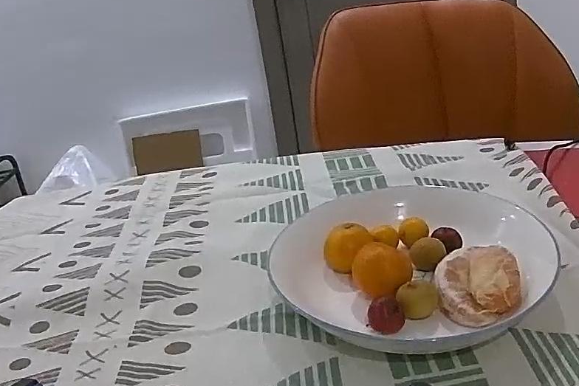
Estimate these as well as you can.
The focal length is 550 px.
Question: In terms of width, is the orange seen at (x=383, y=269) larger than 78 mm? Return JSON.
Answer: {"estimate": false}

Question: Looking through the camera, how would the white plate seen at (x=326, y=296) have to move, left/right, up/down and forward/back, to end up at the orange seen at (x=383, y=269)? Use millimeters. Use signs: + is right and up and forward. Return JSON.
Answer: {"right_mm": 34, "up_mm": 20, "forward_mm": -31}

